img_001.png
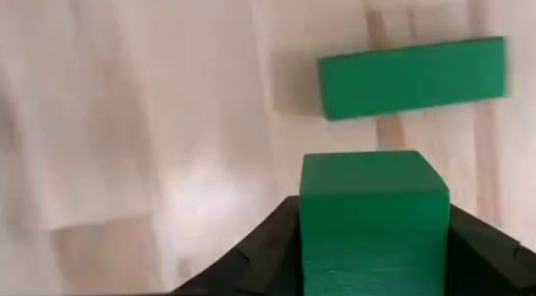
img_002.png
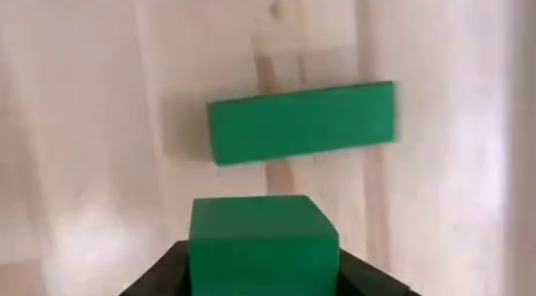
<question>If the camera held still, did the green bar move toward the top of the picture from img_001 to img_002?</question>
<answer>No.</answer>
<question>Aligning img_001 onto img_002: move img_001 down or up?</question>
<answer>Down.</answer>
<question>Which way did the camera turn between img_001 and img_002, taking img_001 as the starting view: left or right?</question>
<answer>Right.</answer>
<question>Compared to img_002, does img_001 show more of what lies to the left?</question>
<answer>Yes.</answer>
